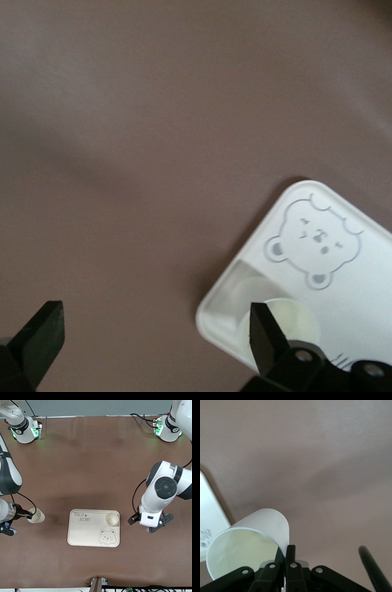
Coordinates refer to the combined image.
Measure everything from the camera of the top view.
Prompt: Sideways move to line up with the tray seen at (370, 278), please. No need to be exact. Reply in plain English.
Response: It comes to 24 cm right.

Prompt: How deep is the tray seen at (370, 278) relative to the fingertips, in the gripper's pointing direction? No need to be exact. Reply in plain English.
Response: 20 cm ahead.

